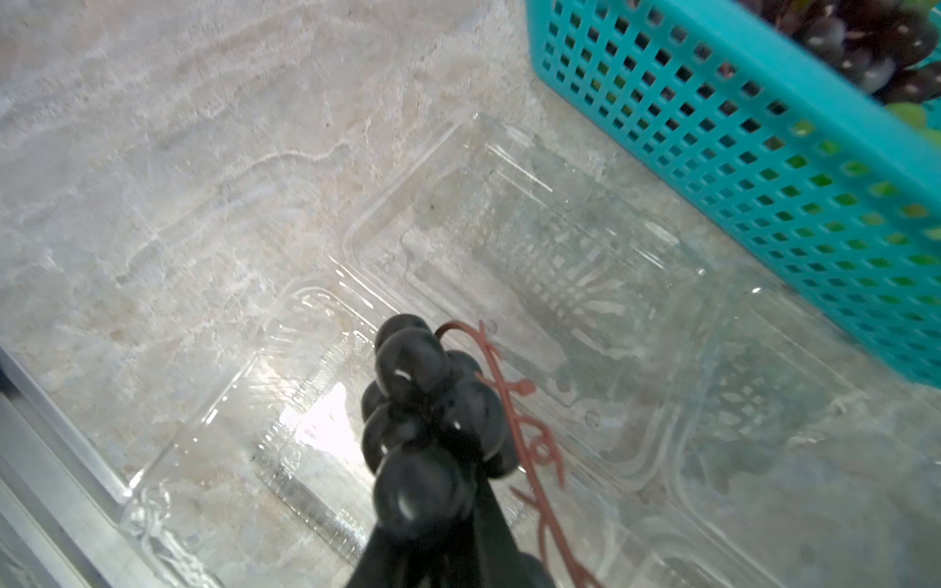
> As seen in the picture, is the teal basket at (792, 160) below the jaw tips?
no
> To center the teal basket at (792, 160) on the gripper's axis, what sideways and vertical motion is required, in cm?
right: 14.5 cm, then up: 7.2 cm
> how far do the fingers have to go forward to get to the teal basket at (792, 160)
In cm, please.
9.0 cm
